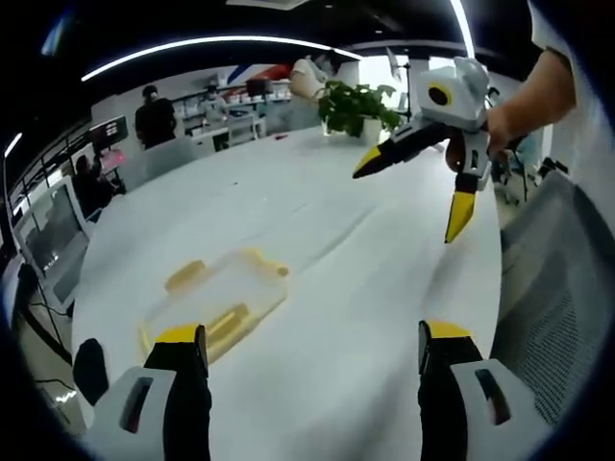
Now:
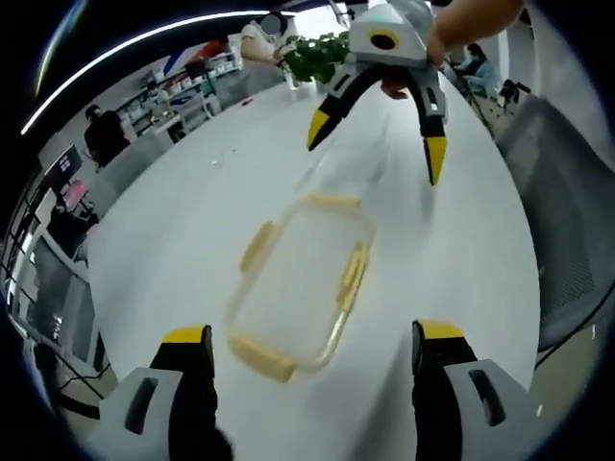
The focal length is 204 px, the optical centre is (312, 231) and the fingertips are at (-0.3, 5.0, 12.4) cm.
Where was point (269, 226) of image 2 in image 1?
[199, 264]
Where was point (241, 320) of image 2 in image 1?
[153, 325]
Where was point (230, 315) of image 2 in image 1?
[148, 319]
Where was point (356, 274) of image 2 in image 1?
[240, 322]
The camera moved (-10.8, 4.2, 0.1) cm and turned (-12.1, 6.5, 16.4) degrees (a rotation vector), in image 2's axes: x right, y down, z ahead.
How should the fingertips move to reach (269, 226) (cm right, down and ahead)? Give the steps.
Match in image 1: (199, 264)
Lens distortion: too large to triangulate
Depth ≈ 21.0 cm
Right of the camera = (x − centre x) × depth ÷ focal length = (269 − 312) × 21.0 ÷ 204 = -4.4 cm
Down from the camera = (y − centre y) × depth ÷ focal length = (226 − 231) × 21.0 ÷ 204 = -0.5 cm
Offset = (right, down, depth) − fingertips = (-4.4, -0.5, 21.0) − (-0.3, 5.0, 12.4) = (-4.1, -5.5, 8.6) cm
Between the fingers? no
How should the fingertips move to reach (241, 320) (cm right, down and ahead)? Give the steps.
Match in image 1: (153, 325)
Lens distortion: too large to triangulate
Depth ≈ 17.7 cm
Right of the camera ≈ -6.9 cm
Down from the camera ≈ 8.6 cm
Offset = (right, down, depth) − fingertips = (-6.9, 8.6, 17.7) − (-0.3, 5.0, 12.4) = (-6.6, 3.6, 5.3) cm
Between the fingers? no
